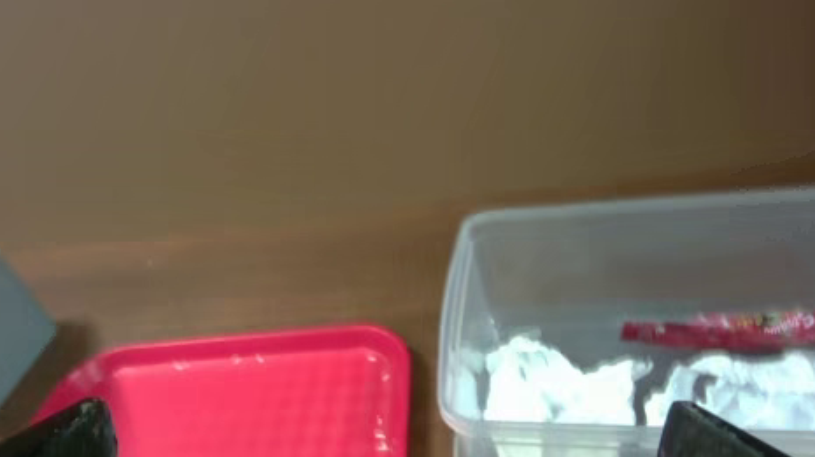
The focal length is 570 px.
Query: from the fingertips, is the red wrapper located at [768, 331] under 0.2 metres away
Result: Nope.
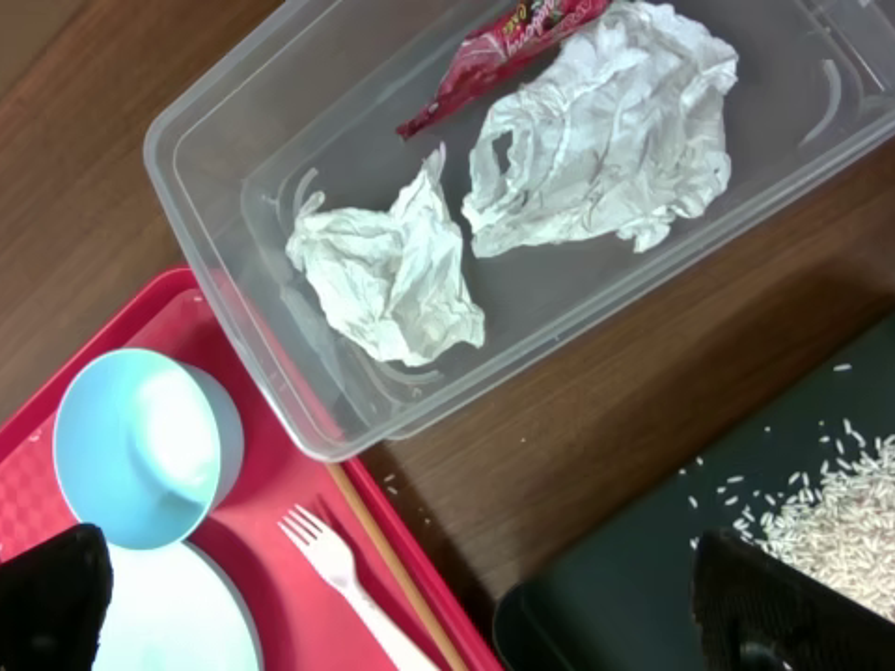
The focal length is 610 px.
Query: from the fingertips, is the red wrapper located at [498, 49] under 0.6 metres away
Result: Yep.
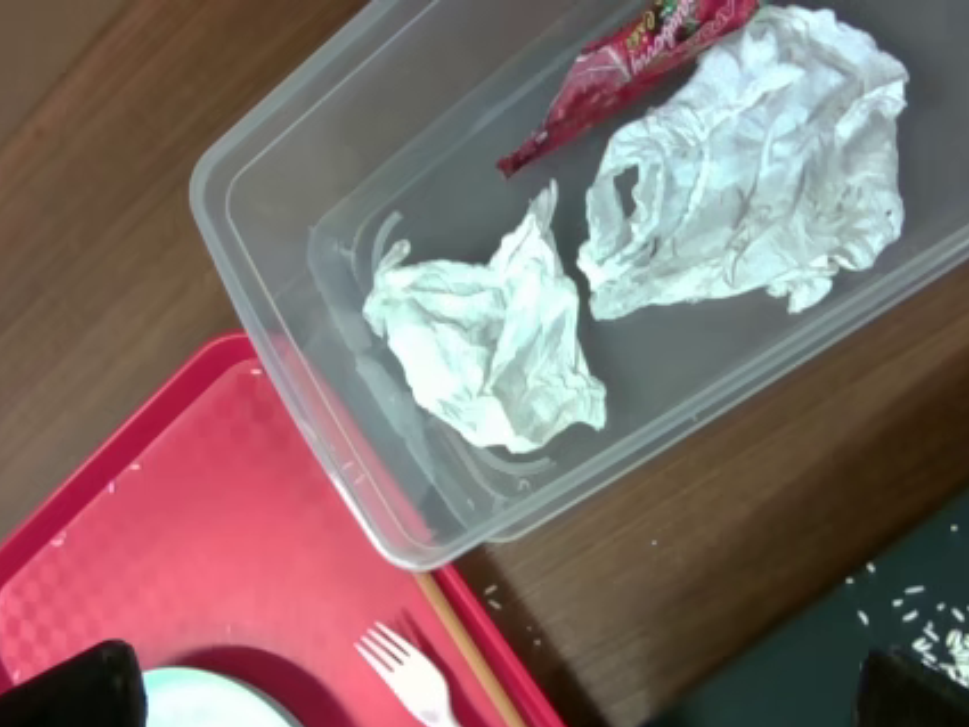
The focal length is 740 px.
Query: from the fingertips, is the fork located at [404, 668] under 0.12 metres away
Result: Nope.
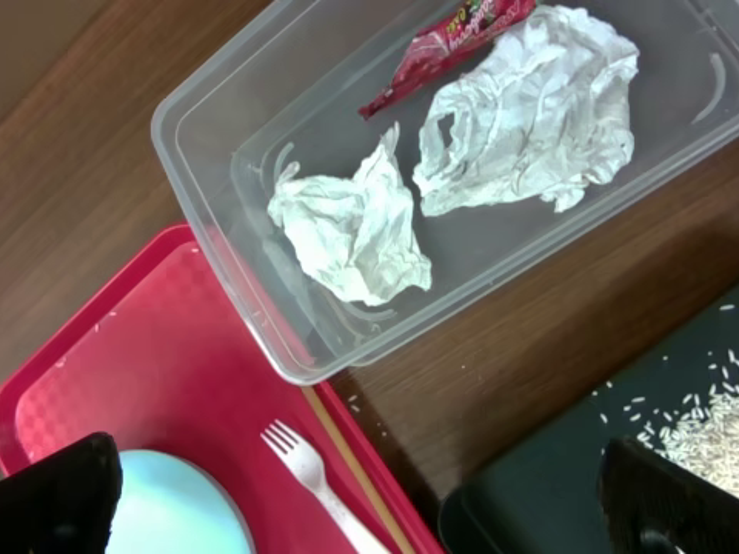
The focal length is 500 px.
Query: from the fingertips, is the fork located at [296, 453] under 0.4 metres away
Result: Yep.
